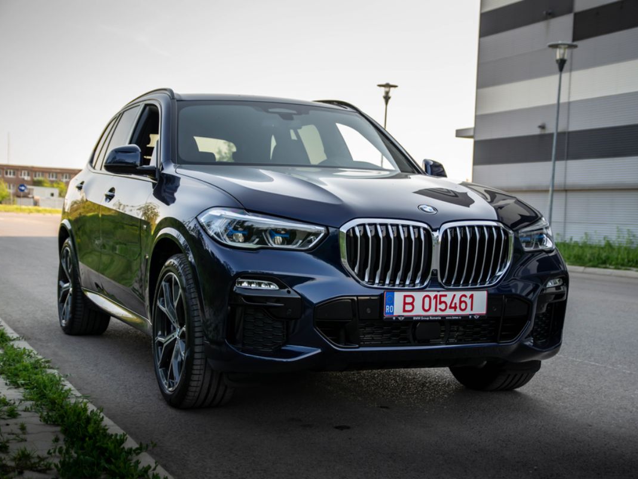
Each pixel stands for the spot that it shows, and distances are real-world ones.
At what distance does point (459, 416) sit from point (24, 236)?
63.1 feet

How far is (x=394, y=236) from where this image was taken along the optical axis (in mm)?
3986

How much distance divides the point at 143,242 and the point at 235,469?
6.12ft

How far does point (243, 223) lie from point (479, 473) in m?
1.58

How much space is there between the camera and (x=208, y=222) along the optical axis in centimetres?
413

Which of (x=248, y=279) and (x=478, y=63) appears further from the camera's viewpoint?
(x=478, y=63)

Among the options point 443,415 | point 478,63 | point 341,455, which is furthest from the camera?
point 478,63

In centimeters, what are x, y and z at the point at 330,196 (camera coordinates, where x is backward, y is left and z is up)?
(-419, -6, 22)

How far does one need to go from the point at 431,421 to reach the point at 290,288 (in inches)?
47.9

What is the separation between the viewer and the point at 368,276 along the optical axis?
155 inches

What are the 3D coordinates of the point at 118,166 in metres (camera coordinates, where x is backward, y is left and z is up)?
(-5.33, 1.29, 0.47)

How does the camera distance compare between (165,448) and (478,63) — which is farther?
(478,63)

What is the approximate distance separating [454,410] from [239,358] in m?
1.45

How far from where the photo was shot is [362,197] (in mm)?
4206

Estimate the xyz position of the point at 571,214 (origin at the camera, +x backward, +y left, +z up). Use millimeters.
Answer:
(-29049, -8883, 874)

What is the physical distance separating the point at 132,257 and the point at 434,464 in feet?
8.16

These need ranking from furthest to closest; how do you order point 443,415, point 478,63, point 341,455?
1. point 478,63
2. point 443,415
3. point 341,455

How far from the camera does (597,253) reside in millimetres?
19954

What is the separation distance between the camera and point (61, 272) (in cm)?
723

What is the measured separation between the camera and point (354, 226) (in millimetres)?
3964

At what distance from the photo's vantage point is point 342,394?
16.6 ft

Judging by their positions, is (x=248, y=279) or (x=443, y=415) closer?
(x=248, y=279)

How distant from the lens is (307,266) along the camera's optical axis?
3.88 m
